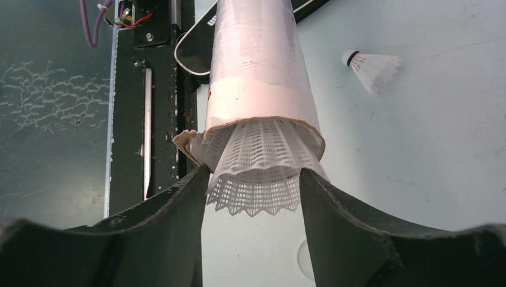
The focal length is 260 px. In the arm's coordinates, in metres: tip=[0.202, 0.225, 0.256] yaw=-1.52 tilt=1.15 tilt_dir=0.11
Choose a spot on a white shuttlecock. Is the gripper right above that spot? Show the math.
White shuttlecock: at (375, 67)
Going straight down, the gripper lands at: (252, 172)
Offset right in the picture ≈ 0.148 m
Offset up in the picture ≈ 0.172 m
Picture right, in the arm's axes = (cos(yaw), sin(yaw)) = (cos(-1.52), sin(-1.52)) = (0.051, -0.999)
Picture up, in the arm's axes = (-sin(yaw), cos(yaw)) = (0.999, 0.051)
Move = offset right · picture right + offset up · picture up = 0.148 · (0.051, -0.999) + 0.172 · (0.999, 0.051) = (0.179, -0.139) m
New position = tip + move = (0.202, 0.225) + (0.179, -0.139) = (0.381, 0.086) m
Distance to move = √(0.179² + (-0.139)²) = 0.227 m
Lined up (within 0.02 m)? 0.227 ≥ 0.02, so no
